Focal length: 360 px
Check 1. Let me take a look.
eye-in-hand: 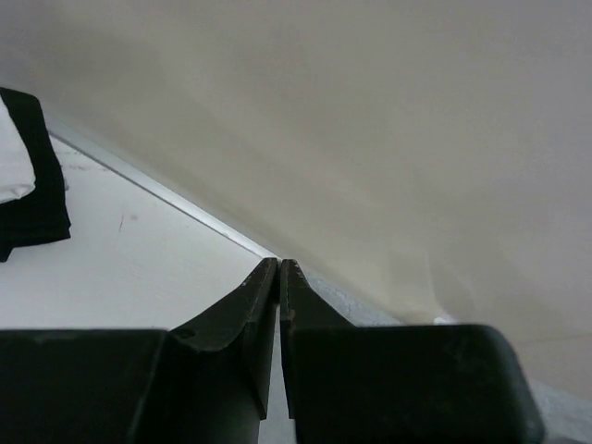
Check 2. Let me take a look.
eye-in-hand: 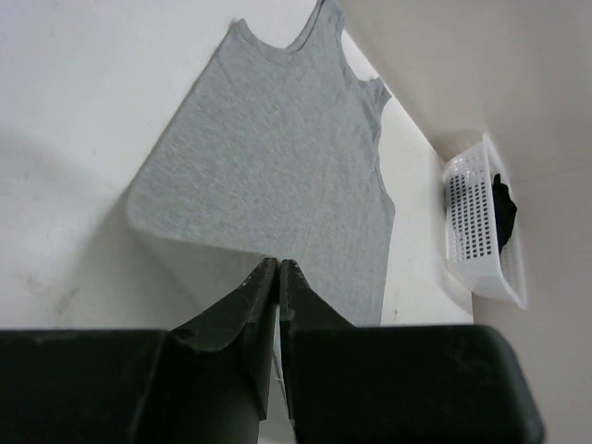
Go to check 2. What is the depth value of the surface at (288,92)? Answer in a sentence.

I'd estimate 44.5 centimetres.

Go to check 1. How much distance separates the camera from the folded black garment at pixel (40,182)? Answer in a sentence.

I'd say 36.6 centimetres.

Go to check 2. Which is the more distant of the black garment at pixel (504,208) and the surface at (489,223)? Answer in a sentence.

The black garment at pixel (504,208) is the farther one.

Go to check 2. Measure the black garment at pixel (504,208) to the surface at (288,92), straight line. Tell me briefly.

Approximately 65.6 centimetres.

